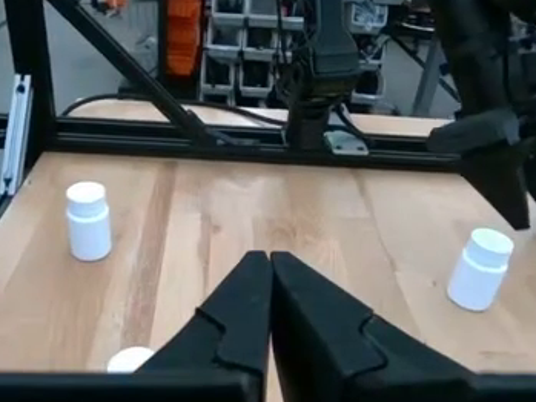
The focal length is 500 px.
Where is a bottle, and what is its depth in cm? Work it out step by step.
Position in the image: (89, 230)
Edges: (84, 181), (93, 259)
Apparent size = √((93 − 84)² + (259 − 181)²) = 79 px
Real size ≈ 7.7 cm
Depth = focal length × real size / apparent size = 500 × 7.7 / 79 = 48.7 cm
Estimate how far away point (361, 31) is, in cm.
207.8
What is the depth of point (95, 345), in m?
0.40
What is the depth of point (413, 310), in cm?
45.6
